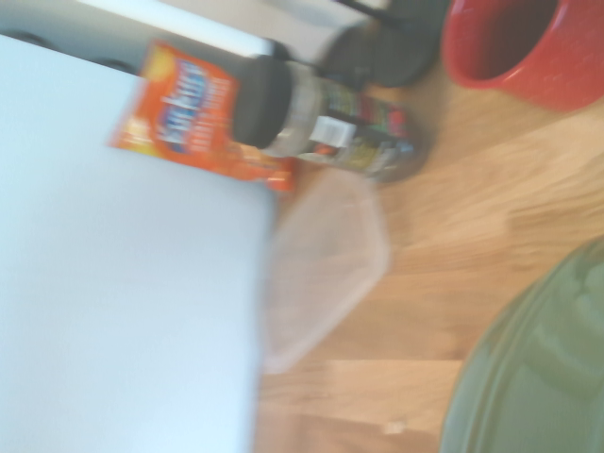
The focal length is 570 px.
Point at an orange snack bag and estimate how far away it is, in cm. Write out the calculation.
Pixel: (179, 122)
Edge pixels: (201, 168), (227, 73)
Size in the image = sqrt((227 - 201)^2 + (168 - 73)^2) = 98 px
Real size ≈ 11.4 cm
Distance from the camera = focal length * real size / size in the image = 570 * 11.4 / 98 = 66.3 cm
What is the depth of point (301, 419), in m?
0.543
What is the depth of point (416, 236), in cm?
46.1
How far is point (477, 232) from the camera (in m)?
0.409
